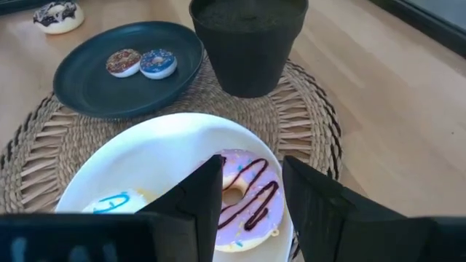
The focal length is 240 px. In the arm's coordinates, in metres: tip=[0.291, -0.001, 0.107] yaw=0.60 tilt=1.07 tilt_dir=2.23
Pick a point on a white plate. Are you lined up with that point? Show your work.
White plate: at (153, 155)
Going straight down, the gripper lands at: (258, 227)
Offset right in the picture: about -0.104 m
Offset up in the picture: about 0.082 m
Picture right, in the arm's axes = (cos(yaw), sin(yaw)) = (cos(0.60), sin(0.60)) = (0.825, 0.565)
Picture up, in the arm's axes = (-sin(yaw), cos(yaw)) = (-0.565, 0.825)
Move = offset right * picture right + offset up * picture up = -0.104 * (0.825, 0.565) + 0.082 * (-0.565, 0.825) = (-0.132, 0.009) m
Target = tip + move = (0.291, -0.001) + (-0.132, 0.009) = (0.159, 0.008) m
Distance to move = sqrt((-0.132)^2 + 0.009^2) = 0.132 m
Lined up (within 0.02 m)? 0.132 >= 0.02, so no
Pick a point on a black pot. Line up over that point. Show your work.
Black pot: at (248, 54)
Going straight down, the gripper lands at: (258, 227)
Offset right in the picture: about 0.000 m
Offset up in the picture: about 0.151 m
Picture right, in the arm's axes = (cos(yaw), sin(yaw)) = (cos(0.60), sin(0.60)) = (0.825, 0.565)
Picture up, in the arm's axes = (-sin(yaw), cos(yaw)) = (-0.565, 0.825)
Move = offset right * picture right + offset up * picture up = 0.000 * (0.825, 0.565) + 0.151 * (-0.565, 0.825) = (-0.085, 0.125) m
Target = tip + move = (0.291, -0.001) + (-0.085, 0.125) = (0.206, 0.124) m
Distance to move = sqrt((-0.085)^2 + 0.125^2) = 0.151 m
Lined up already (within 0.02 m)? 0.151 >= 0.02, so no
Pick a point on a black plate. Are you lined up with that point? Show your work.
Black plate: at (100, 95)
Going straight down, the gripper lands at: (258, 227)
Offset right in the picture: about -0.191 m
Offset up in the picture: about 0.173 m
Picture right, in the arm's axes = (cos(yaw), sin(yaw)) = (cos(0.60), sin(0.60)) = (0.825, 0.565)
Picture up, in the arm's axes = (-sin(yaw), cos(yaw)) = (-0.565, 0.825)
Move = offset right * picture right + offset up * picture up = -0.191 * (0.825, 0.565) + 0.173 * (-0.565, 0.825) = (-0.255, 0.035) m
Target = tip + move = (0.291, -0.001) + (-0.255, 0.035) = (0.036, 0.034) m
Distance to move = sqrt((-0.255)^2 + 0.035^2) = 0.257 m
Lined up (within 0.02 m)? 0.257 >= 0.02, so no
